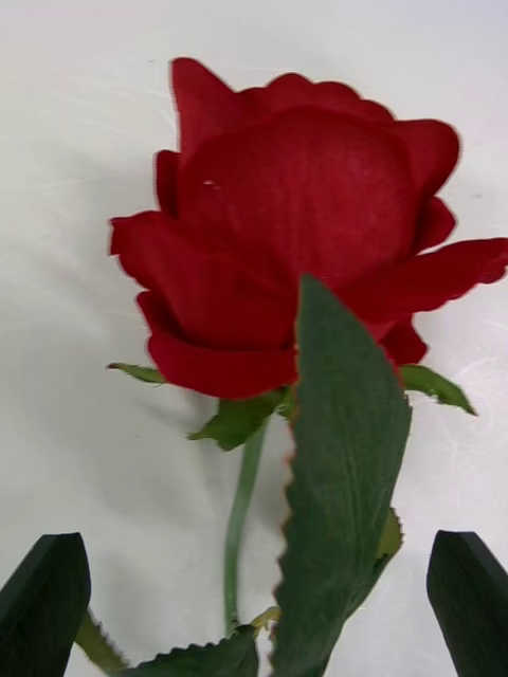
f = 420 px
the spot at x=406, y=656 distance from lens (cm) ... 12.8
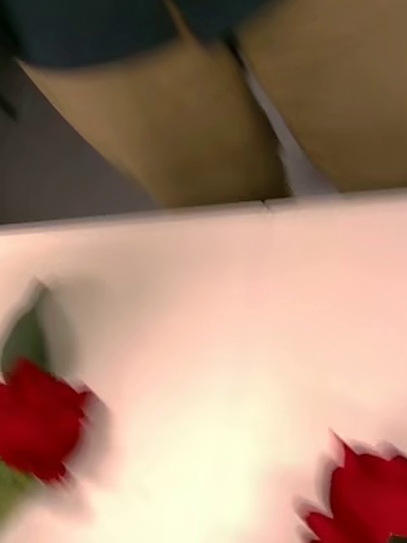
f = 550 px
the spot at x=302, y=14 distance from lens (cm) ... 38.2
